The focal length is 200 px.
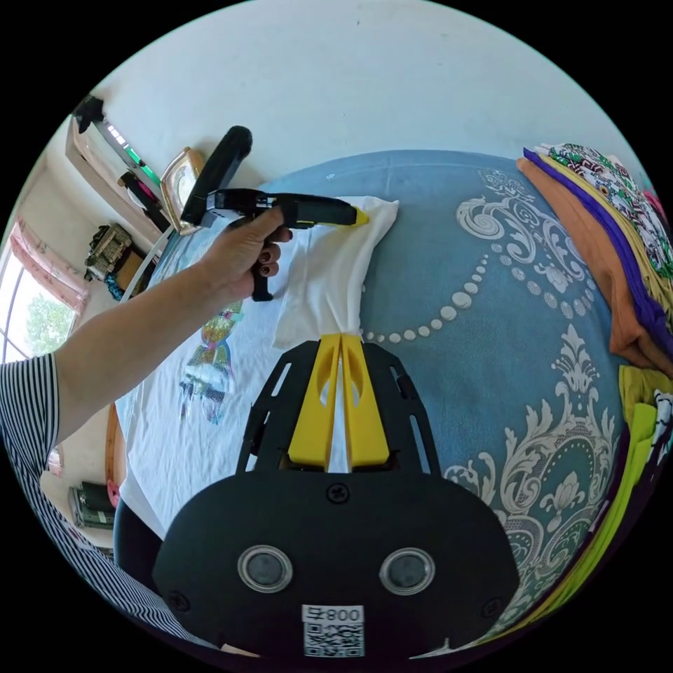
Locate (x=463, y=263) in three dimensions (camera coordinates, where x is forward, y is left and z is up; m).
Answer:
(0.206, -0.157, 0.097)

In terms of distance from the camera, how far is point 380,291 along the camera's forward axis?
23.2 cm

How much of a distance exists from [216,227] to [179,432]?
73.4 cm

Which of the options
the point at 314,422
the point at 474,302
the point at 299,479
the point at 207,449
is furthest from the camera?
the point at 207,449

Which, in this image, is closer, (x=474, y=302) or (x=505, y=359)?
(x=505, y=359)

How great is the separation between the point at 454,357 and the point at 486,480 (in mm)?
121

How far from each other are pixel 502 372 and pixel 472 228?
0.691 feet

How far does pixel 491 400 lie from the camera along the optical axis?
14.2 centimetres

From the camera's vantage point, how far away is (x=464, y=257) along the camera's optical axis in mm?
209

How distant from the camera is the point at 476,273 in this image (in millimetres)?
195

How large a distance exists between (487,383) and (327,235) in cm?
30.5

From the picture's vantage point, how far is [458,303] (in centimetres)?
19.1

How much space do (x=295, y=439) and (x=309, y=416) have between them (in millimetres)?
11

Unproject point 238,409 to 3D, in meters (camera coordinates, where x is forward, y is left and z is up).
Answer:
(0.232, 0.135, -0.092)

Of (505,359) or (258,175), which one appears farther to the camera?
(258,175)

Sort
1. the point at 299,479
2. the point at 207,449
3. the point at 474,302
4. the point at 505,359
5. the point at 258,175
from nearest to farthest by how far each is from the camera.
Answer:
the point at 299,479 < the point at 505,359 < the point at 474,302 < the point at 207,449 < the point at 258,175

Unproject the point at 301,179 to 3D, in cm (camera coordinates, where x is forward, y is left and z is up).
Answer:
(48.0, 11.6, 50.0)

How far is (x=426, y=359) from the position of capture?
0.182m

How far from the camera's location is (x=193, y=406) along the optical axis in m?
0.268

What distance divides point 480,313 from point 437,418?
0.119m

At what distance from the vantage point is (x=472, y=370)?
0.161 metres

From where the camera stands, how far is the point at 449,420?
0.151m

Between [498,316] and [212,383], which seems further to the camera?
[212,383]
